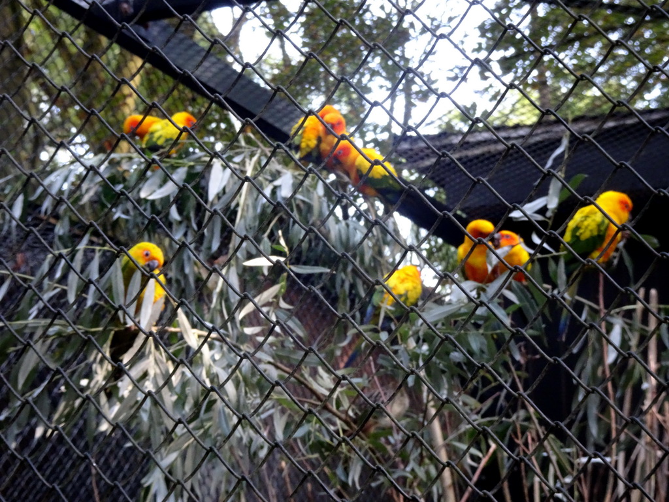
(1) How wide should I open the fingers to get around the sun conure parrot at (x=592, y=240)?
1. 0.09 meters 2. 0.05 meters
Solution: 1. 0.09 meters
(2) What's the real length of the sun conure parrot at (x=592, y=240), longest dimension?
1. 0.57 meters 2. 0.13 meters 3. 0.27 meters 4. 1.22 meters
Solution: 3. 0.27 meters
